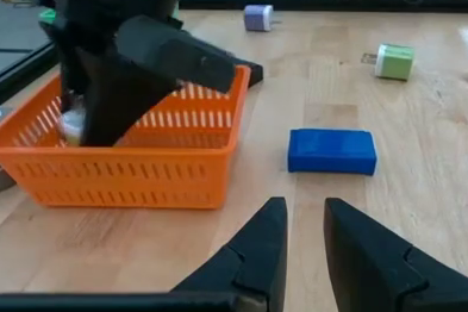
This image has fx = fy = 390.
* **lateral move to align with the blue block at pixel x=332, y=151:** 0.036 meters to the right.
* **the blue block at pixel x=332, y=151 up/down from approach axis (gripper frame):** 0.043 meters down.
